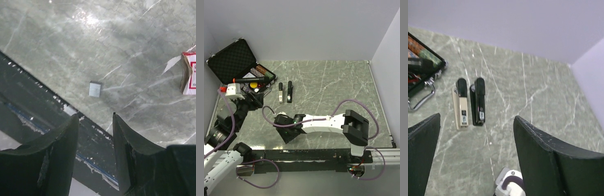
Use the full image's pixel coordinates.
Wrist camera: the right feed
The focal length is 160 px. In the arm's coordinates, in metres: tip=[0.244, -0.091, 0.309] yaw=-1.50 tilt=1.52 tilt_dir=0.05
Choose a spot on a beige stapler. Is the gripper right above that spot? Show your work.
Beige stapler: at (461, 108)
Going straight down, the gripper lands at: (428, 175)
Gap right in the picture ≈ 0.046 m
Gap up in the picture ≈ 0.169 m
Picture right, in the arm's axes = (cos(yaw), sin(yaw)) = (cos(-1.50), sin(-1.50)) = (0.071, -0.997)
Picture up, in the arm's axes = (-sin(yaw), cos(yaw)) = (0.997, 0.071)
Move = gap right × picture right + gap up × picture up = 0.046 × (0.071, -0.997) + 0.169 × (0.997, 0.071) = (0.172, -0.034) m
New position = tip + move = (0.244, -0.091) + (0.172, -0.034) = (0.416, -0.125) m
Length of the move = √(0.172² + (-0.034)²) = 0.175 m
Lined up (within 0.02 m)? 0.175 ≥ 0.02, so no
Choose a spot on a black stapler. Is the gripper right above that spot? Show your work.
Black stapler: at (478, 102)
Going straight down, the gripper lands at: (428, 175)
Gap right in the picture ≈ 0.097 m
Gap up in the picture ≈ 0.204 m
Picture right, in the arm's axes = (cos(yaw), sin(yaw)) = (cos(-1.50), sin(-1.50)) = (0.071, -0.997)
Picture up, in the arm's axes = (-sin(yaw), cos(yaw)) = (0.997, 0.071)
Move = gap right × picture right + gap up × picture up = 0.097 × (0.071, -0.997) + 0.204 × (0.997, 0.071) = (0.210, -0.082) m
New position = tip + move = (0.244, -0.091) + (0.210, -0.082) = (0.454, -0.173) m
Length of the move = √(0.210² + (-0.082)²) = 0.225 m
Lined up (within 0.02 m)? 0.225 ≥ 0.02, so no
